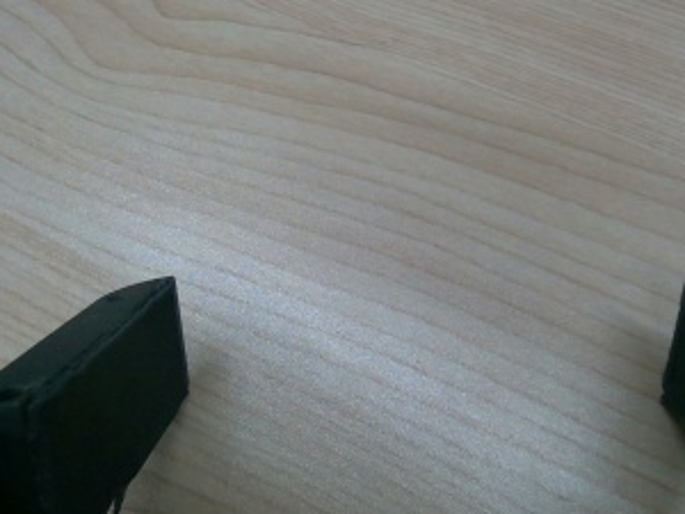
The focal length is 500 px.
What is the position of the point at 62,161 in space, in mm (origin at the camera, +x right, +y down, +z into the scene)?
(-69, -24, 128)

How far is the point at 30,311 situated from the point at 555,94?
13.5 centimetres

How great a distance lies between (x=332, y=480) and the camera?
89 mm

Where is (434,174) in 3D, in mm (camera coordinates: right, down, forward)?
(22, -20, 118)

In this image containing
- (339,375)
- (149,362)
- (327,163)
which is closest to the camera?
(149,362)

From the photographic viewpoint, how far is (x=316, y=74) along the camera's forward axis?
0.136m

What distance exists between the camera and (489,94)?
0.129 metres

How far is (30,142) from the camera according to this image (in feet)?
0.431

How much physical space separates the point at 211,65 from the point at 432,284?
0.287 feet

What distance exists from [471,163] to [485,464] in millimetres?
68

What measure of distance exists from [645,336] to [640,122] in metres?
0.058

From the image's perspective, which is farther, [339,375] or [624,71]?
[624,71]

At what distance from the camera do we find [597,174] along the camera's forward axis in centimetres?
11.5

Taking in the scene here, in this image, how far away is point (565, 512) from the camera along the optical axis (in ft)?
0.275

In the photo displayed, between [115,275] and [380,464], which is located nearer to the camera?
[380,464]

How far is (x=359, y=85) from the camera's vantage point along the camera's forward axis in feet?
0.436

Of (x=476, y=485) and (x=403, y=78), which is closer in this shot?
(x=476, y=485)

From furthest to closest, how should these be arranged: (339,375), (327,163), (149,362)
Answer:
(327,163)
(339,375)
(149,362)

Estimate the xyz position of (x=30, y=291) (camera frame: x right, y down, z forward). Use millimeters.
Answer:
(-67, 7, 112)

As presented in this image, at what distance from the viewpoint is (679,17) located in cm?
13.8

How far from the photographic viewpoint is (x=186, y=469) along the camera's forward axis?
3.64 inches

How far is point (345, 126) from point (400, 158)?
0.017 metres

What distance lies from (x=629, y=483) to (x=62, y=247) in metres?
0.126
